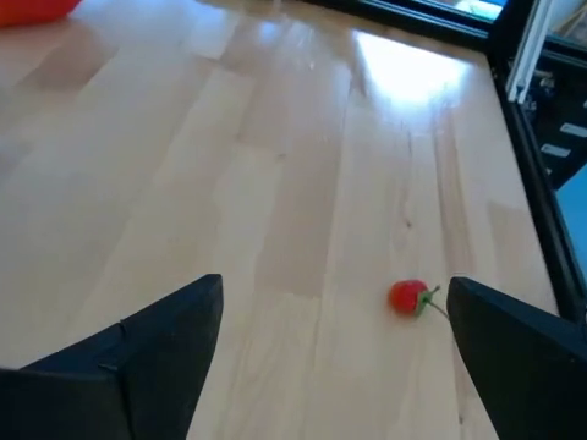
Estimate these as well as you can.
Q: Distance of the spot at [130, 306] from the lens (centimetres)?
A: About 23.9cm
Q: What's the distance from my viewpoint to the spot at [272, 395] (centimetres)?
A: About 22.3cm
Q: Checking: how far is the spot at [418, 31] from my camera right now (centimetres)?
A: About 54.6cm
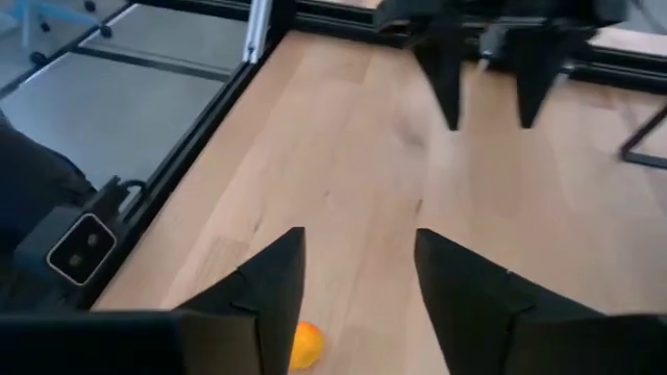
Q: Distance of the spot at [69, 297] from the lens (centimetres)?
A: About 24.6cm
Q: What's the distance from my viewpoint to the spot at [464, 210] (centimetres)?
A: About 32.6cm
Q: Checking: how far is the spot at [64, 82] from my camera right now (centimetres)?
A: About 174.3cm
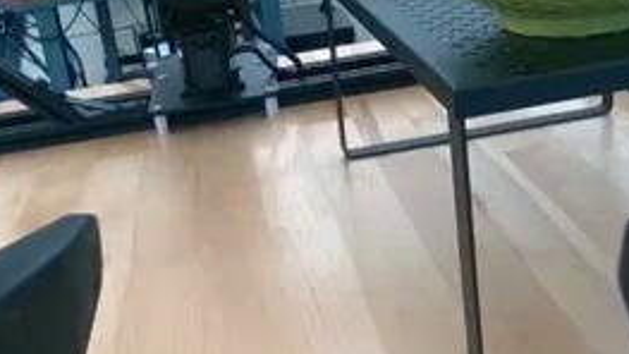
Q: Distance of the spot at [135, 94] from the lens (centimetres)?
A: About 79.9cm
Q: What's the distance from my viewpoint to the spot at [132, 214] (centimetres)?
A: About 58.3cm
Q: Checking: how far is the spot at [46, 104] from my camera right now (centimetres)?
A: About 73.2cm
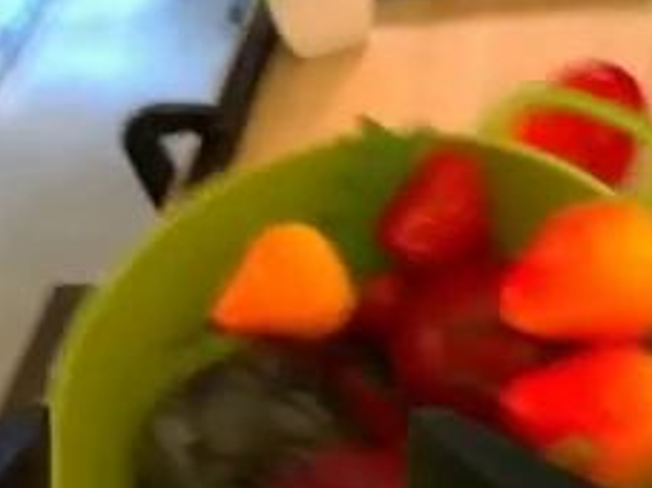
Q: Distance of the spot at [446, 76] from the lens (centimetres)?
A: About 61.9cm
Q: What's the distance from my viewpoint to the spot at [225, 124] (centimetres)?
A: About 61.0cm
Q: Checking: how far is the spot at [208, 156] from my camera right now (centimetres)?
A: About 60.3cm
